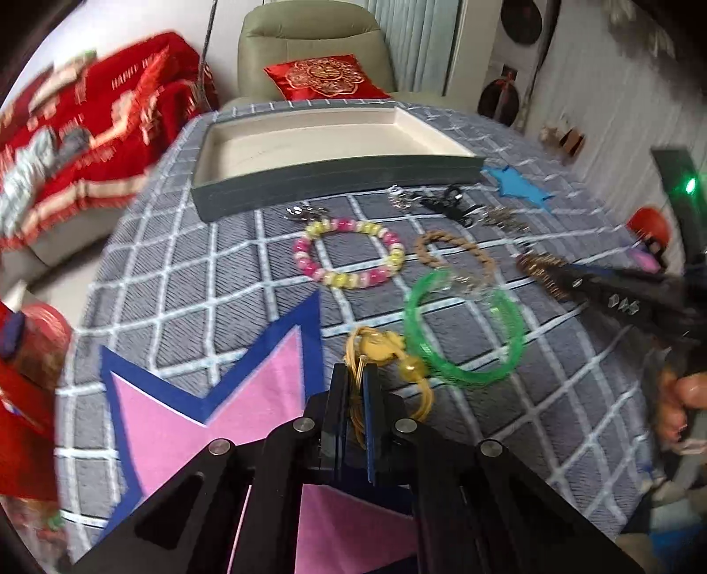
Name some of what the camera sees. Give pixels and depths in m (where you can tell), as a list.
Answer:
- yellow cord [376, 348]
- empty tray [309, 141]: 0.295 m

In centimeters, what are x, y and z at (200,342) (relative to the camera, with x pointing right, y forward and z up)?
(-8.8, 13.5, -2.3)

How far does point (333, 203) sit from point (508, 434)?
0.209m

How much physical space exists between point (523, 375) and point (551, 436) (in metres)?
0.043

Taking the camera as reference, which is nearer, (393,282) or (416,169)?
(393,282)

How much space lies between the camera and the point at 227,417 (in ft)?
0.375

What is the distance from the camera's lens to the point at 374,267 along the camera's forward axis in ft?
0.581

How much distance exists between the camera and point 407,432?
0.074 metres

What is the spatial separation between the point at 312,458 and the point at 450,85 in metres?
1.565

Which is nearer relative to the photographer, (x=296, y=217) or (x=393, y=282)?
(x=393, y=282)

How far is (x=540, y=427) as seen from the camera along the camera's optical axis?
0.386ft

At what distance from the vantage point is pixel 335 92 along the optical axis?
0.782 m

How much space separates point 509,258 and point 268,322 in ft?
0.625

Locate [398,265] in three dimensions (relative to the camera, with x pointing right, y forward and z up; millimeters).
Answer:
(27, 175, 24)

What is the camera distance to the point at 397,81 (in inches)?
43.55

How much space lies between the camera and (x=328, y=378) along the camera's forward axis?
0.130 m

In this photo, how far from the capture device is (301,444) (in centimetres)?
7.1

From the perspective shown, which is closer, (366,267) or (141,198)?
(366,267)
